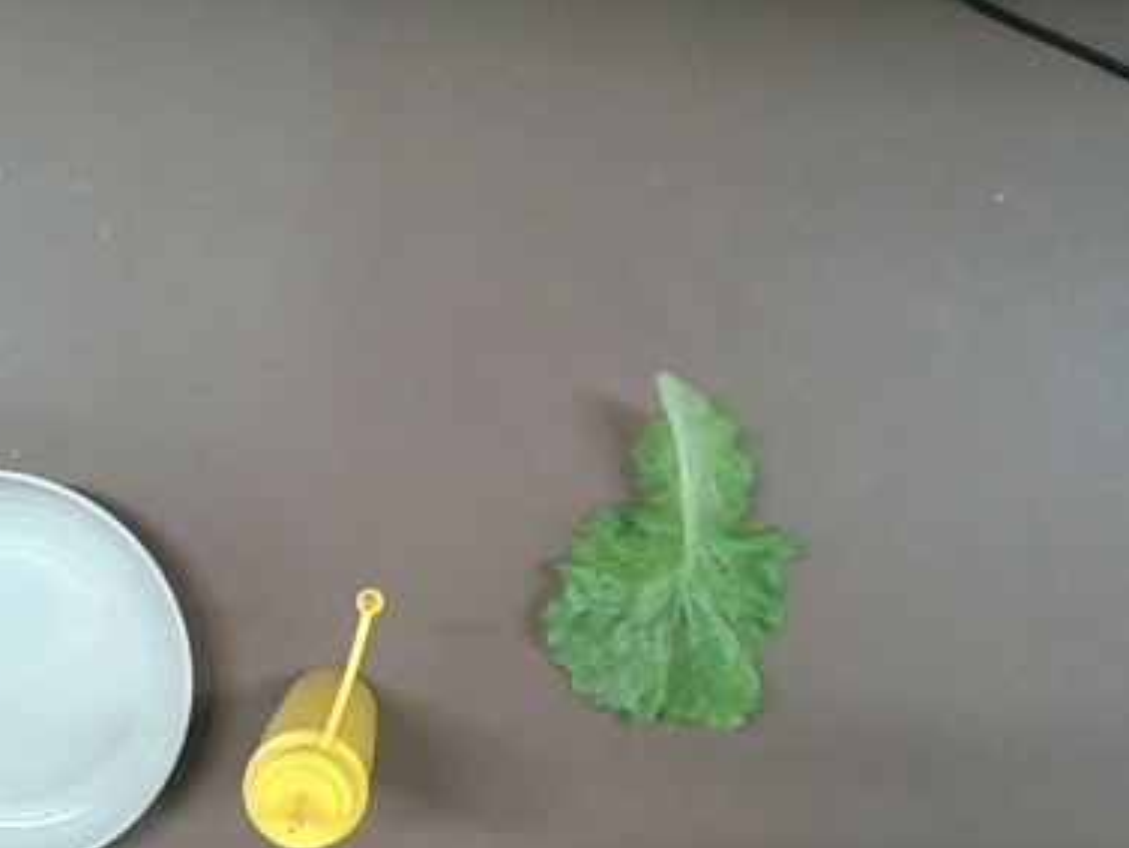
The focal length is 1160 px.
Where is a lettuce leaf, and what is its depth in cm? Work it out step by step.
Location: (663, 606)
Edge pixels: (635, 717), (721, 405)
Apparent span = √((721 - 635)² + (717 - 405)²) = 324 px
True span ≈ 15.5 cm
Distance = focal length × true span / apparent span = 1160 × 15.5 / 324 = 55.5 cm
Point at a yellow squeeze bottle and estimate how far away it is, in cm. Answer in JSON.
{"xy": [303, 780], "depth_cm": 43.1}
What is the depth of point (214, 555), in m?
0.575
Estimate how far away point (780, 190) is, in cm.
55.4
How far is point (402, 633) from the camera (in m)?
0.579
